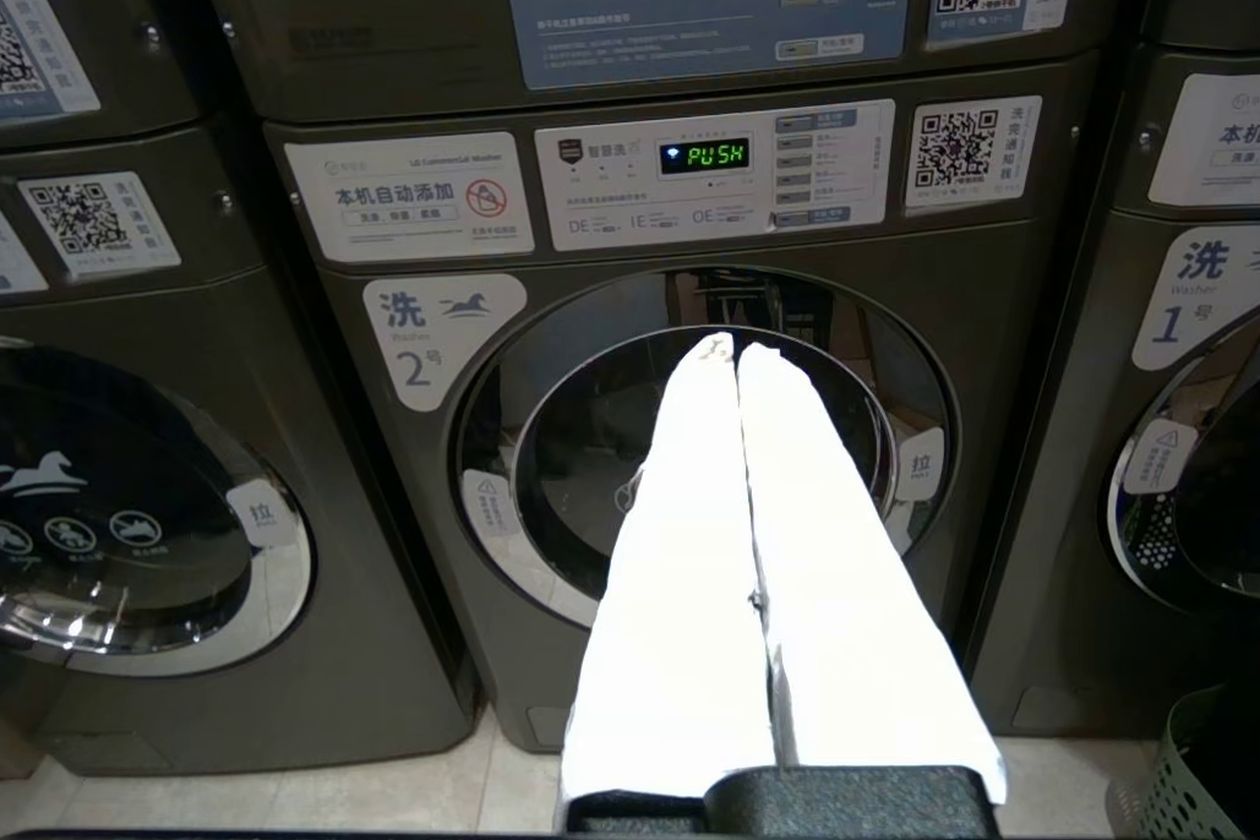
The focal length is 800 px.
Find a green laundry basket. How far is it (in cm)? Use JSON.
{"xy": [1181, 813], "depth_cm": 90.0}
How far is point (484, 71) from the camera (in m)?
0.593
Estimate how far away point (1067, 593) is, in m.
0.996
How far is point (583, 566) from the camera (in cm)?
96.8
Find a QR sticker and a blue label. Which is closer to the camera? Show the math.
QR sticker: pixel (92, 210), depth ≈ 67.2 cm
Blue label: pixel (609, 30), depth ≈ 57.5 cm
Depths: 57.5 < 67.2
Closer: blue label
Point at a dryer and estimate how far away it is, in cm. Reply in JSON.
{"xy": [147, 568], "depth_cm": 97.0}
